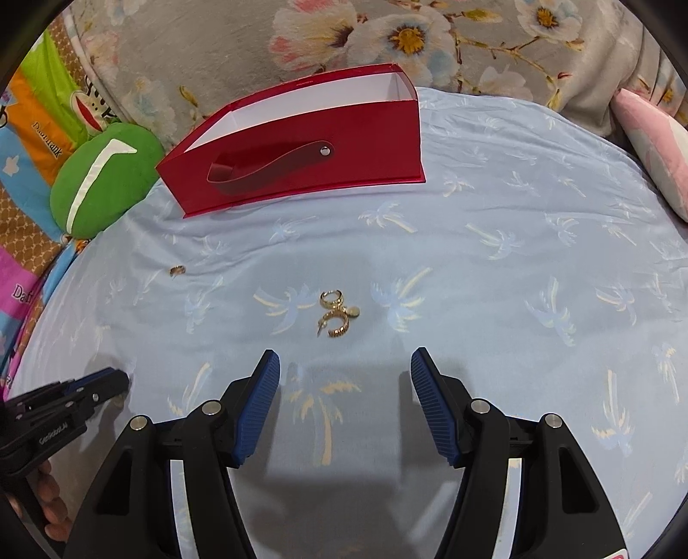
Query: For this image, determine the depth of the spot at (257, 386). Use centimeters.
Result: Somewhere near 9.2 centimetres.
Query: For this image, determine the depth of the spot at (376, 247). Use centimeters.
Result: Somewhere near 20.2 centimetres.
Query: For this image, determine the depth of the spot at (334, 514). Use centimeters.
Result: Somewhere near 9.1 centimetres.
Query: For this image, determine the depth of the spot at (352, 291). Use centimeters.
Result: Somewhere near 17.7 centimetres.
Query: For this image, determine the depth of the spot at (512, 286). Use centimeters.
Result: Somewhere near 15.6 centimetres.
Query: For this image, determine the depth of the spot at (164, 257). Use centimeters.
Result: Somewhere near 25.8 centimetres.
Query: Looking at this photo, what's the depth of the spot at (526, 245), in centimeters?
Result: Somewhere near 17.7 centimetres.
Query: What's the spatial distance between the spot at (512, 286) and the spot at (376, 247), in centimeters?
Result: Looks like 10.5 centimetres.
